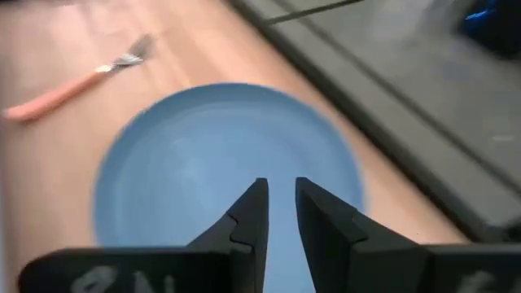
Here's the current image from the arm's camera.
the round light-blue plate at <229, 133> L/R of the jaws: left
distance camera to the round light-blue plate at <229, 133>: 292 mm
gripper approach offset of the orange-handled silver fork at <28, 111>: 190 mm
lateral correction for the orange-handled silver fork at <28, 111>: 271 mm left
